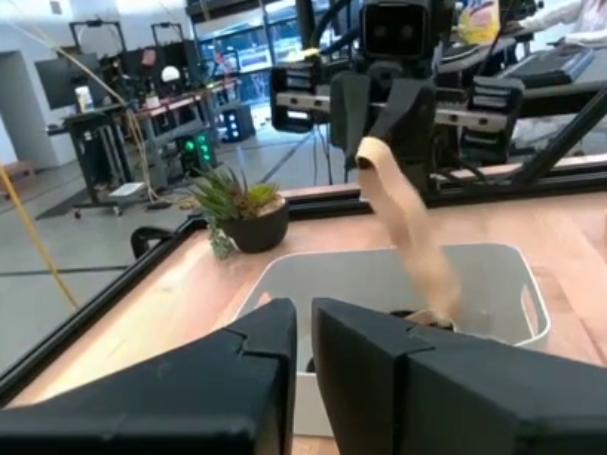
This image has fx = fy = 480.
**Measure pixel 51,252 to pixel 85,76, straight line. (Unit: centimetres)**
164.7 centimetres

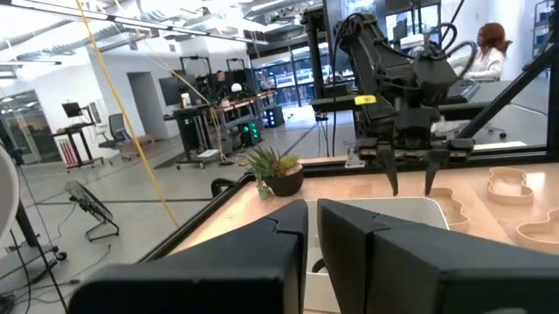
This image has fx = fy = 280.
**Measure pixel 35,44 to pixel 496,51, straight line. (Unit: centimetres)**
659.3 centimetres

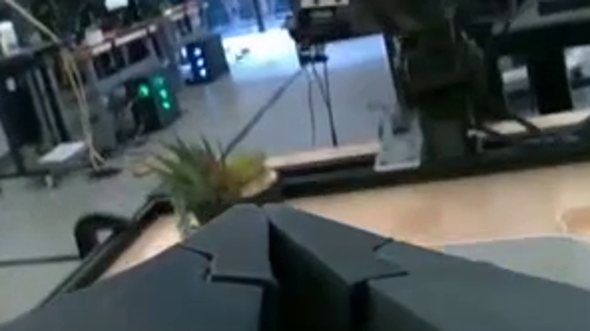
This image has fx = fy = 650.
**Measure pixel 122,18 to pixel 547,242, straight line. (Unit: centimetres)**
490.9 centimetres

